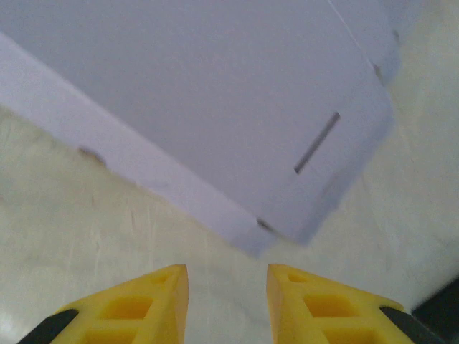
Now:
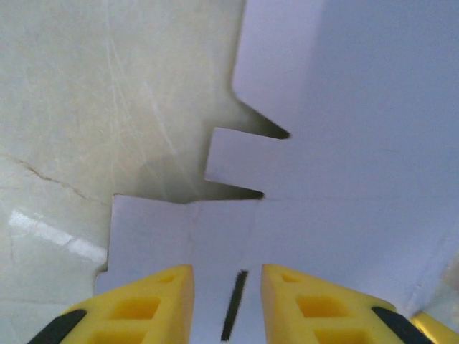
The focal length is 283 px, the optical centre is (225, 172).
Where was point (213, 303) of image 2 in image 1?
out of view
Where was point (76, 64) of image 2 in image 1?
out of view
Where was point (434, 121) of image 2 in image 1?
hidden
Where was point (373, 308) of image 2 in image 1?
on the gripper
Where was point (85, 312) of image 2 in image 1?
on the gripper
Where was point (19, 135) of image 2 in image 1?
out of view
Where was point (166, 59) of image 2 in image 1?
[26, 304]
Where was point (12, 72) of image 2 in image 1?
out of view
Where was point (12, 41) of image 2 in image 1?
out of view
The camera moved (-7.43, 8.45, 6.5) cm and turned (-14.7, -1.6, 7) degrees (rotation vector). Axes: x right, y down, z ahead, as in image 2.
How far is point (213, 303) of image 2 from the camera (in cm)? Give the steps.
Same point in image 1: out of view, so can't triangulate
Estimated depth ≈ 15.6 cm
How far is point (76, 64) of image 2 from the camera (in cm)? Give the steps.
Same point in image 1: out of view, so can't triangulate
Estimated depth ≈ 9.2 cm
